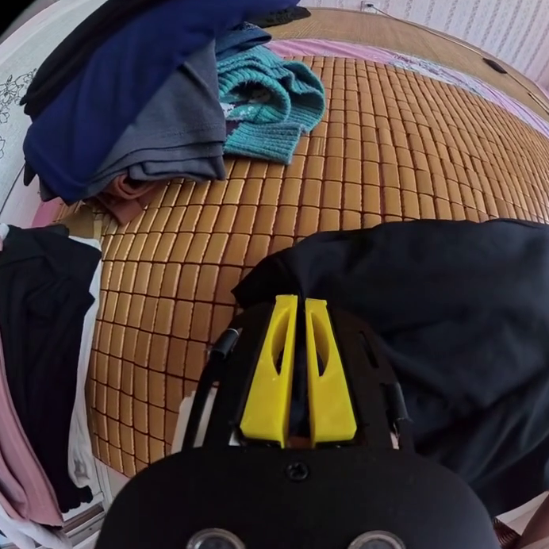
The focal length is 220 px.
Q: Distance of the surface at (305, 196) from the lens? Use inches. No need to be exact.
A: The surface at (305, 196) sits 12 inches from the camera.
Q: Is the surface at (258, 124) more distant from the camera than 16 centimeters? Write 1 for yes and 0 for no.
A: 1
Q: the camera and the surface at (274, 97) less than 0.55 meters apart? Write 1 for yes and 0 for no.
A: 1
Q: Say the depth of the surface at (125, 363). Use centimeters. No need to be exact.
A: Seen from the camera, the surface at (125, 363) lies at a depth of 26 centimeters.
